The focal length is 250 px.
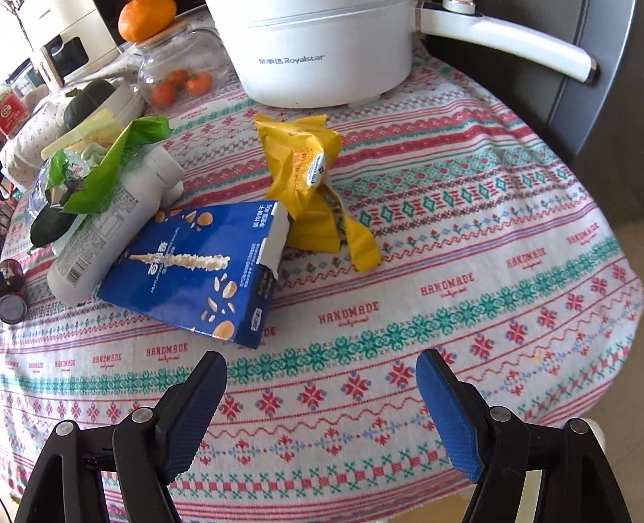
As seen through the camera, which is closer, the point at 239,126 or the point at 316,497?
the point at 316,497

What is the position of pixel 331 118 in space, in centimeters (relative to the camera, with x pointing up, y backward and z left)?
(16.0, -26.6, -1.2)

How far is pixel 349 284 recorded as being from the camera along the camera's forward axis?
18.7cm

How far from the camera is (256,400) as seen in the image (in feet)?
0.534

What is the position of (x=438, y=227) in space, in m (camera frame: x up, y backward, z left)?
(0.030, -0.193, -0.089)

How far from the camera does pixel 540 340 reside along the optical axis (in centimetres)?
13.9

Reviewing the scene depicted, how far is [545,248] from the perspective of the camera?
16.7 cm

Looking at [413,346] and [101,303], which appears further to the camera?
[101,303]

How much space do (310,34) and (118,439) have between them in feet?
0.929

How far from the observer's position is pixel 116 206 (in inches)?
7.09

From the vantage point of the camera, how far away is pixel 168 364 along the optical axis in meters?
0.181

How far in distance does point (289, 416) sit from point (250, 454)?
4.0cm

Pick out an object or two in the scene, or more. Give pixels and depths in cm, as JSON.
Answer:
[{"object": "orange", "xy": [177, 77], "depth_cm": 28.8}, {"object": "white electric pot", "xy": [322, 48], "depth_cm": 19.1}, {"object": "white bottle", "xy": [105, 233], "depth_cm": 18.3}, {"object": "blue snack box", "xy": [201, 270], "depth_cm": 16.5}, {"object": "crumpled yellow wrapper", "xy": [310, 181], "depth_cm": 17.3}, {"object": "green wrapper", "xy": [109, 169], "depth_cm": 16.3}]

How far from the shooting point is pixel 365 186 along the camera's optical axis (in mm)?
220

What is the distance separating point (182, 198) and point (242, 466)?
244mm

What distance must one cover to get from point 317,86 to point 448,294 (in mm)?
223

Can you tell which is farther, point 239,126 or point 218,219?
point 239,126

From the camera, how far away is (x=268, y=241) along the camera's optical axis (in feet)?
0.529
